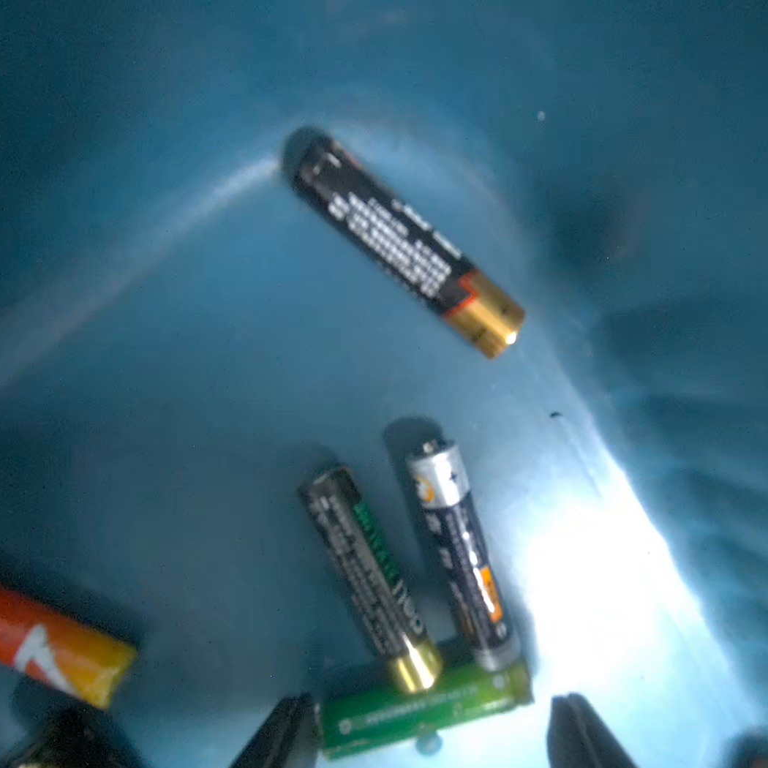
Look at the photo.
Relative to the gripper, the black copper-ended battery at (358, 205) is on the left.
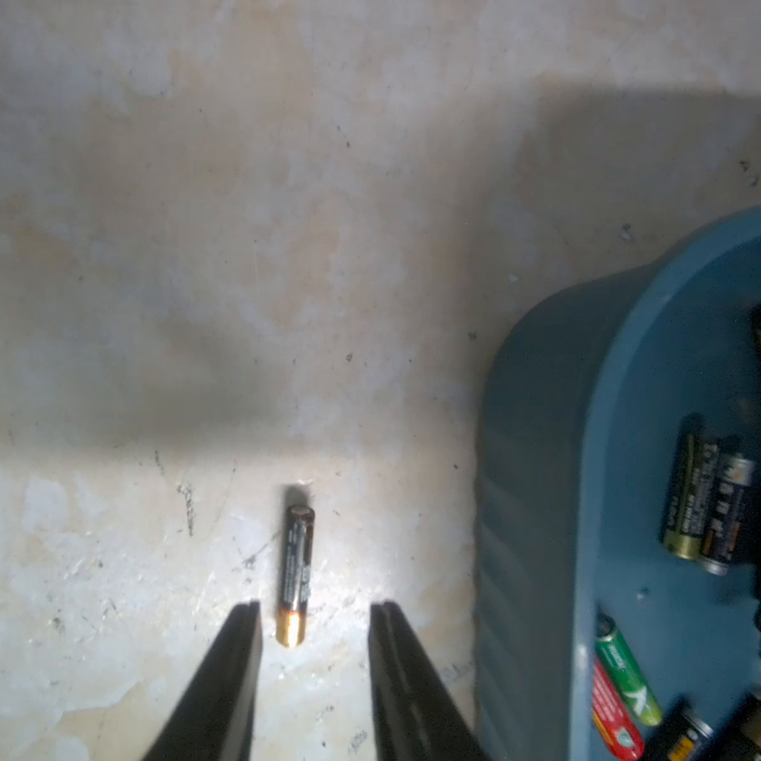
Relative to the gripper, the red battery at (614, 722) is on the right.
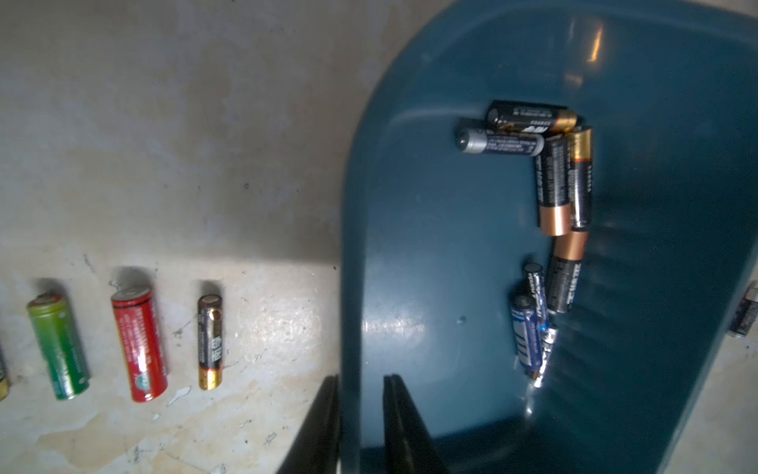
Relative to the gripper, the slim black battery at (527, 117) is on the right.
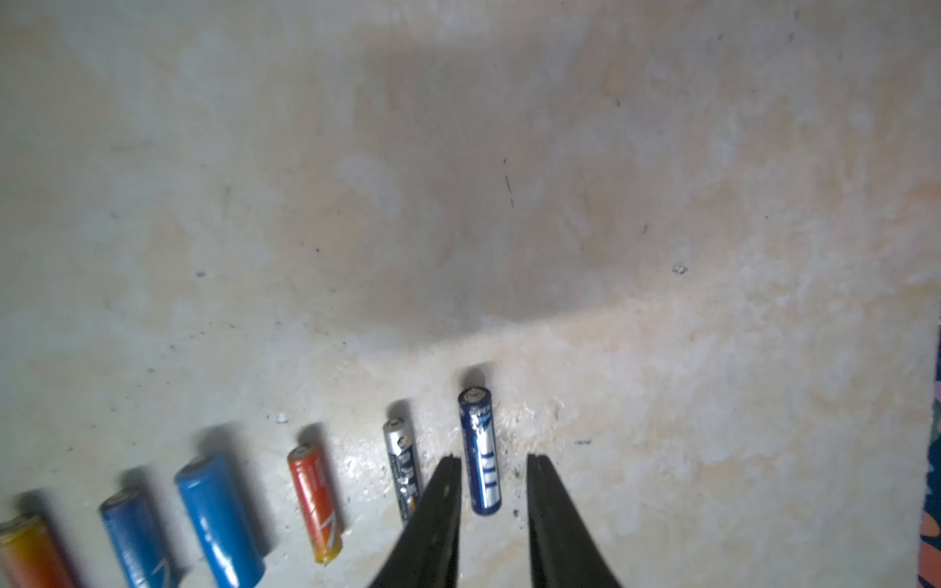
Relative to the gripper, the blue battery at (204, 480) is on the left.
